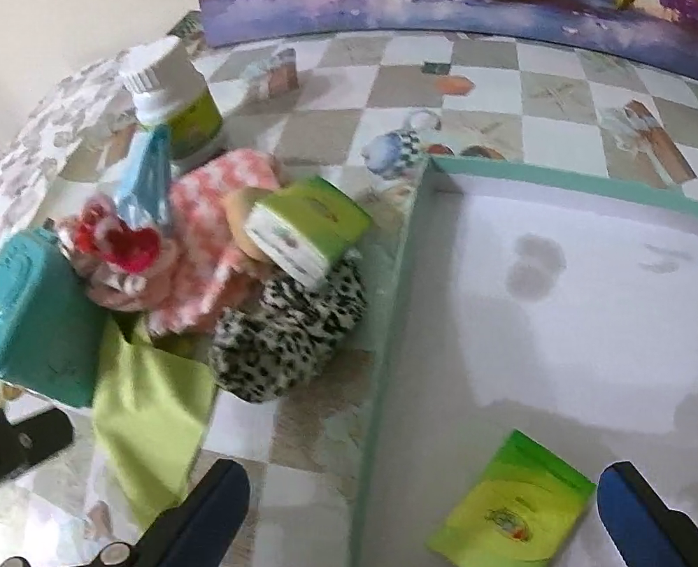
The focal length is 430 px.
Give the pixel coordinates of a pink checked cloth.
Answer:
(217,210)

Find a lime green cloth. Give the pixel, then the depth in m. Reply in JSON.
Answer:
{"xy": [150, 412], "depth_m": 0.225}

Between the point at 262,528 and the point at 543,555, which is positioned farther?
the point at 262,528

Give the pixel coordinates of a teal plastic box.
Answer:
[31, 321]

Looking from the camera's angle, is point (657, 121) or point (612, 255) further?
point (657, 121)

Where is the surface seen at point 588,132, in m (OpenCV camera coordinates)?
(0.177, -0.123, 0.280)

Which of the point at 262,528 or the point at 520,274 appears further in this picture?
the point at 520,274

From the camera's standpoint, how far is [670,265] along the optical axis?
21.2cm

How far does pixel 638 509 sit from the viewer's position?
0.07 meters

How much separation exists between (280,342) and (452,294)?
0.10 metres

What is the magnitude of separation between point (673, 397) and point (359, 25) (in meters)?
0.45

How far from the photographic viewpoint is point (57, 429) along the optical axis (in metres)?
0.15

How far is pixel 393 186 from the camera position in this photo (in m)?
0.28

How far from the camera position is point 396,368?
209mm

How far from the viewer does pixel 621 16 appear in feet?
1.01

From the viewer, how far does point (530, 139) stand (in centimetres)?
28.3

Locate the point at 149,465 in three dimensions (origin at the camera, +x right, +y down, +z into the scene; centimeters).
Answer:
(-11.9, 9.8, 21.3)

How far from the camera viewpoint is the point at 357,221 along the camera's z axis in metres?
0.24

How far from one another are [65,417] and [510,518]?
199 millimetres

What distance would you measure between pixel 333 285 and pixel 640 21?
40.9cm

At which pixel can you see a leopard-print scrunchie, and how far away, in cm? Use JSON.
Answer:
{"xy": [290, 332], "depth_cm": 19.7}

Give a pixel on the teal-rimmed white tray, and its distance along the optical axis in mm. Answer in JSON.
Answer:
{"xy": [395, 293], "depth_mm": 206}

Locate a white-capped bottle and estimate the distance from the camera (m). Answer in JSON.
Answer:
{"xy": [171, 98], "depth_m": 0.277}
